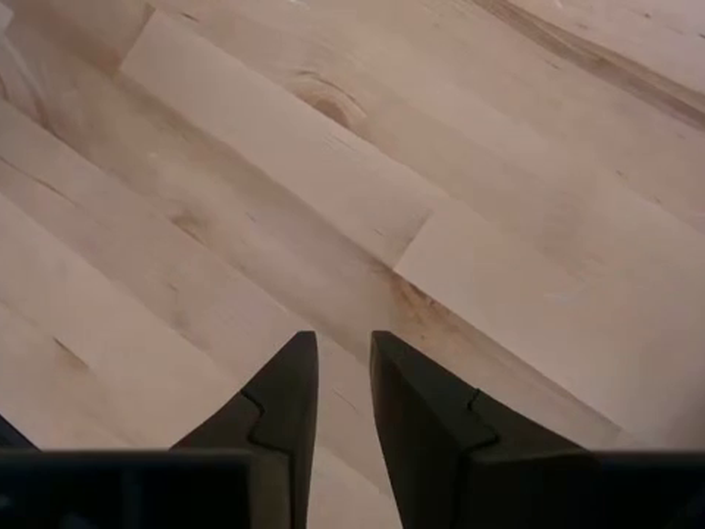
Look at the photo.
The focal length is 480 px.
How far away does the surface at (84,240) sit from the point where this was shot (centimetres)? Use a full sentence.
The range from the camera to the surface at (84,240) is 25.3 cm.
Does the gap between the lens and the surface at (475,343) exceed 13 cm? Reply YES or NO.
YES
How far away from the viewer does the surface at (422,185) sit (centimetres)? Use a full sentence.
The camera sees the surface at (422,185) at a depth of 24.0 cm.
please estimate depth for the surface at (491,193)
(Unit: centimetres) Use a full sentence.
Along the camera's viewing axis, the surface at (491,193) is 23.7 cm out.
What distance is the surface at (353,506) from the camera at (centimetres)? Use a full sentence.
Seen from the camera, the surface at (353,506) lies at a depth of 23.4 cm.
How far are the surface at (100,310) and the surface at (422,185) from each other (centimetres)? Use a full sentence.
The direct distance between the surface at (100,310) and the surface at (422,185) works out to 18.5 cm.
